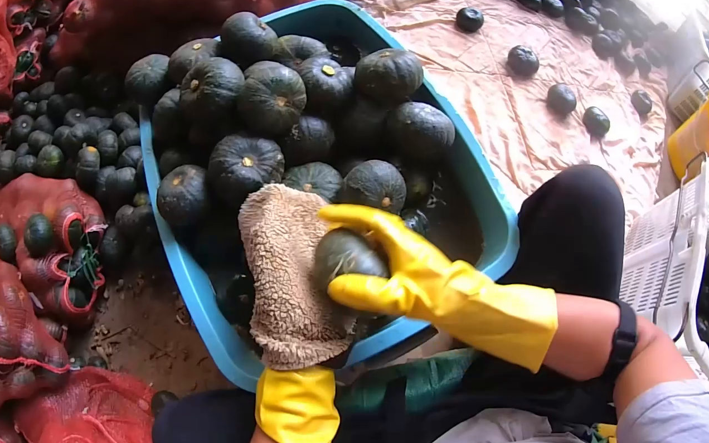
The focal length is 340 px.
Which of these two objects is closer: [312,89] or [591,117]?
[312,89]

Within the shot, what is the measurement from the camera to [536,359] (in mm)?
270

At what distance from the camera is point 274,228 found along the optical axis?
0.329 metres

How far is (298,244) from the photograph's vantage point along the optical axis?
356mm

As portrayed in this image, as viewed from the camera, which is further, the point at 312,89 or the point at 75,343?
the point at 75,343

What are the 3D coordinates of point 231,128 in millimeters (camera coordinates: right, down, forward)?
(-191, -147, 498)

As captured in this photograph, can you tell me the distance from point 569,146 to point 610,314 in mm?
722

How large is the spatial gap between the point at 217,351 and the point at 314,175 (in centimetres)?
26.6

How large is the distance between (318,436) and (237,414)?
0.310ft

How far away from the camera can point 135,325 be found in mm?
682

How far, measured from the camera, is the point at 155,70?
1.507 feet

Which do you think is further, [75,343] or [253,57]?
[75,343]

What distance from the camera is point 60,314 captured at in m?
0.547

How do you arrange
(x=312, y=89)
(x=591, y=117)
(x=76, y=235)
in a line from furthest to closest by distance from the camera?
(x=591, y=117) > (x=76, y=235) > (x=312, y=89)

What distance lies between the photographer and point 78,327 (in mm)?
614

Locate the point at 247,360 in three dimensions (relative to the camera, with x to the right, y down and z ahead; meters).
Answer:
(-0.138, 0.177, 0.400)

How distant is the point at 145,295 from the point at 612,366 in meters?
0.886

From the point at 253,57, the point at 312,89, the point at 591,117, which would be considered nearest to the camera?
the point at 312,89

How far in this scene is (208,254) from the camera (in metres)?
0.487

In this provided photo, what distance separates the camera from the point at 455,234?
0.515 metres

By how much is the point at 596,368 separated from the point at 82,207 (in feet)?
3.176

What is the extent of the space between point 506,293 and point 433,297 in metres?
0.070

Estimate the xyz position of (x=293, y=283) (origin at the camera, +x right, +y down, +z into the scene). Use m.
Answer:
(-0.057, 0.057, 0.311)
